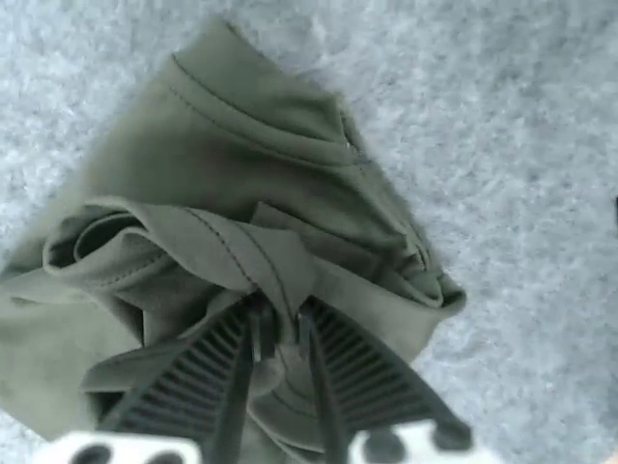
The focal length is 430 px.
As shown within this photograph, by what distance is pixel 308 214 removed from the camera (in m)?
0.158

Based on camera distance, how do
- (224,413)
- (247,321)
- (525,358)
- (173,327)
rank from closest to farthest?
(224,413)
(247,321)
(173,327)
(525,358)

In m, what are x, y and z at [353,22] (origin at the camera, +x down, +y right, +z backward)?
(-0.076, 0.017, -0.158)

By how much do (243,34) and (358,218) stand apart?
0.079 metres

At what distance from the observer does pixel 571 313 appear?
17.6cm

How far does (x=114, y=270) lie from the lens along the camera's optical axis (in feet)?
0.459

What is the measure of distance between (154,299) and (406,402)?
94 millimetres

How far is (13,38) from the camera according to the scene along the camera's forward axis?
162 mm

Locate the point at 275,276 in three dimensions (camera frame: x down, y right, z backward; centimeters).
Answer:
(1.3, -0.9, -12.5)

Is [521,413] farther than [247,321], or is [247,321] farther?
[521,413]

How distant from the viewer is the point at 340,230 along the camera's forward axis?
15.9 cm

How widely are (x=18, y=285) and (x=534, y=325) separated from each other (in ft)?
0.656

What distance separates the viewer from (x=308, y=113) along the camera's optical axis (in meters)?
0.154

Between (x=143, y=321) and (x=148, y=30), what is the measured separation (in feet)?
0.344

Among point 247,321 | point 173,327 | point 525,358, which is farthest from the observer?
point 525,358

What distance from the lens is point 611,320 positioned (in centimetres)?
17.6

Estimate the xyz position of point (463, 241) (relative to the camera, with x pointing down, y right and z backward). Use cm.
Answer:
(0.3, 6.2, -17.2)

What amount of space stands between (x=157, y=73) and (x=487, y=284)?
0.150m

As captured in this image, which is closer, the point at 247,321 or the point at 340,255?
the point at 247,321

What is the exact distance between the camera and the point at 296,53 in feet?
0.527

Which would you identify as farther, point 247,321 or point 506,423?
point 506,423

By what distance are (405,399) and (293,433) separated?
0.278 ft

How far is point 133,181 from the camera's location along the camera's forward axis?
0.159 metres
